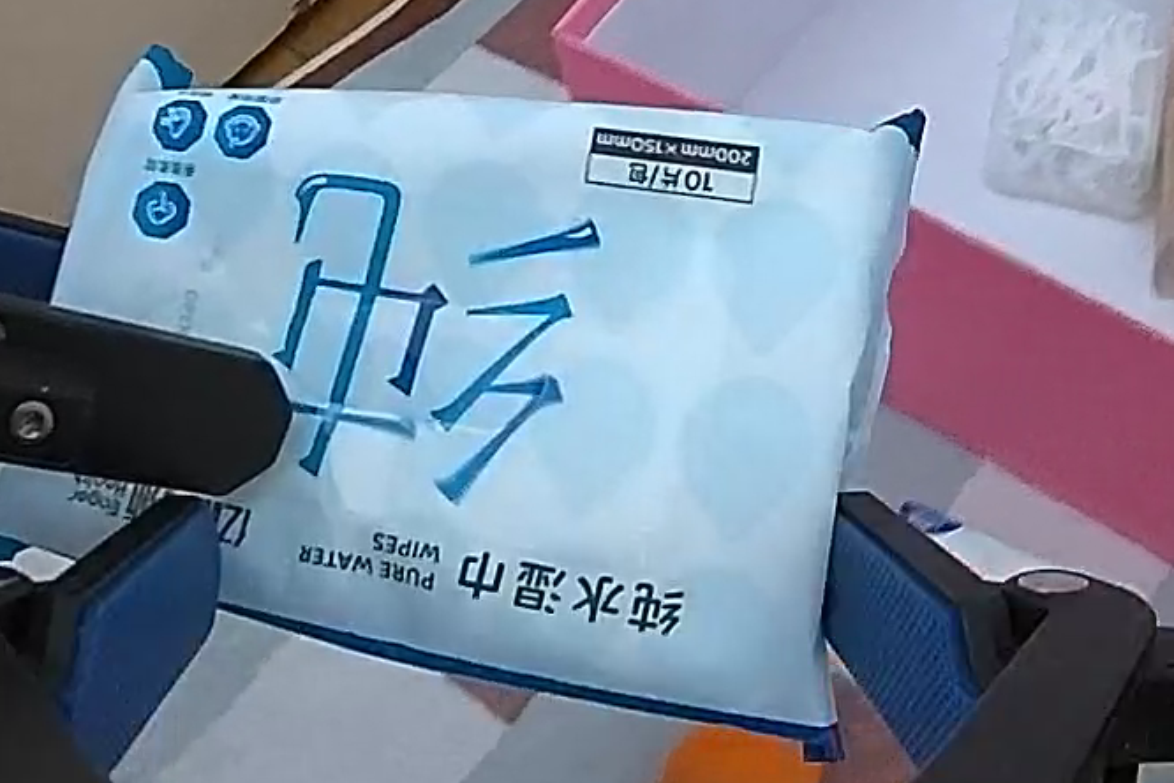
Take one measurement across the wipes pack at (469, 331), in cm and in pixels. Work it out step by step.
Actual span ≈ 6.4 cm
Edges: (420, 665), (504, 100)
Span in the image = √((504 − 420)² + (665 − 100)²) = 571 px
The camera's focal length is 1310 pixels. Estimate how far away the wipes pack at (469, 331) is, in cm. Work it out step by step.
Distance = focal length × actual span ÷ span in the image = 1310 × 6.4 ÷ 571 = 14.7 cm
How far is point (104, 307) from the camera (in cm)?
15.6
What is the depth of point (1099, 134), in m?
0.41
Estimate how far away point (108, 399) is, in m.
0.13
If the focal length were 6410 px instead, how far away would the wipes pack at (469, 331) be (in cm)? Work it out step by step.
Distance = focal length × actual span ÷ span in the image = 6410 × 6.4 ÷ 571 = 71.8 cm
